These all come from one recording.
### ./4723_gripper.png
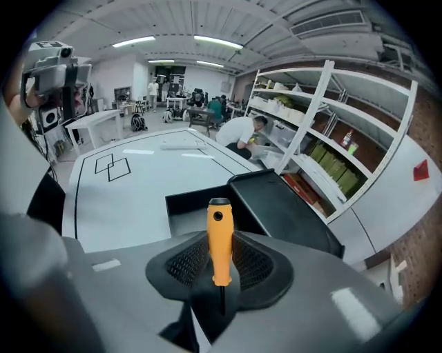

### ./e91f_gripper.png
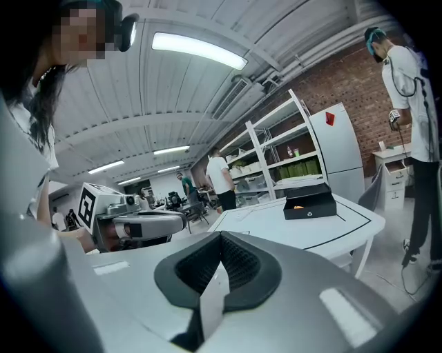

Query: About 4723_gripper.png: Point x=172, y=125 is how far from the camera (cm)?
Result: The estimated depth of point x=172, y=125 from the camera is 276.6 centimeters.
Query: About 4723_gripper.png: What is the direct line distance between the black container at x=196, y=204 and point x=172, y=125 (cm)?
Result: From the black container at x=196, y=204 to point x=172, y=125 it is 334.5 centimeters.
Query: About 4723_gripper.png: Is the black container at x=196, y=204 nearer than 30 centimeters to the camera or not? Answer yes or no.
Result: Yes
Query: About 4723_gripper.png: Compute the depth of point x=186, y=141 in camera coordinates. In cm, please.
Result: In camera coordinates, point x=186, y=141 has a depth of 39.9 centimeters.
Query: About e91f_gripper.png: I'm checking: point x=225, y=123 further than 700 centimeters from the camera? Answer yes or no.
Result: No
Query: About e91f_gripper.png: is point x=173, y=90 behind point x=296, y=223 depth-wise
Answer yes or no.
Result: Yes
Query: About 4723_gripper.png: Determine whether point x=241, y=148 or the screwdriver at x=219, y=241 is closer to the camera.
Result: Point x=241, y=148 and the screwdriver at x=219, y=241 differ in depth, and the closer of them is the screwdriver at x=219, y=241.
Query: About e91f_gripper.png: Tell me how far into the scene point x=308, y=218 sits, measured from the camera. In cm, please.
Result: The camera depth at point x=308, y=218 is 37.3 centimeters.
